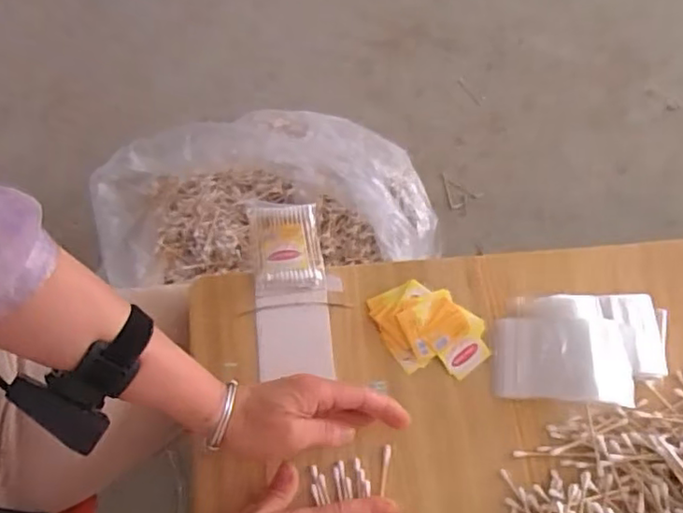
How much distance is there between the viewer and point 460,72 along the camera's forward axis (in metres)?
1.239

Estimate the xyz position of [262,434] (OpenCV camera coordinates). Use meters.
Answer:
(-0.054, 0.120, 0.410)

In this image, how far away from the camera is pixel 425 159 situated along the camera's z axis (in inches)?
45.99

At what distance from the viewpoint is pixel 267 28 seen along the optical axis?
1.279 meters

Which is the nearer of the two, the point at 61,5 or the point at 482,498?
the point at 482,498

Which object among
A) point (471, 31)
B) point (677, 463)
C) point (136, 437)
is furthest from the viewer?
point (471, 31)

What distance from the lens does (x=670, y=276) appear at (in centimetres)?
54.7

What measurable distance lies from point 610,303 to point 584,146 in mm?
696

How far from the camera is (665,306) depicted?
538 millimetres

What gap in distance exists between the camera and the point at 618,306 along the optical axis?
506mm

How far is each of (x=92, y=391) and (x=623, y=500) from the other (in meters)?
0.393

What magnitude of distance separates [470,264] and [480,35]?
876 millimetres

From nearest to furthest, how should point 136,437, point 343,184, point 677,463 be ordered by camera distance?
point 677,463 < point 136,437 < point 343,184

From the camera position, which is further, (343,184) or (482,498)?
(343,184)

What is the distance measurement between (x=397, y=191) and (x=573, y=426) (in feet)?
1.753

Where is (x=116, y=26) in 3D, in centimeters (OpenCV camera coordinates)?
(-46.1, -46.9, 126.0)

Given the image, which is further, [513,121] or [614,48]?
[614,48]

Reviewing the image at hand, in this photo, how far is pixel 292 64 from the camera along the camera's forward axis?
1.217m

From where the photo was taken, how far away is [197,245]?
909 mm

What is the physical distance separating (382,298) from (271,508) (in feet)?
0.620

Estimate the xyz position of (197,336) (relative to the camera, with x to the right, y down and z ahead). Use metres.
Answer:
(-0.121, 0.067, 0.510)

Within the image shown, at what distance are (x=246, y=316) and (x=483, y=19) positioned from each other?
3.254 feet

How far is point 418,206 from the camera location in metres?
0.965
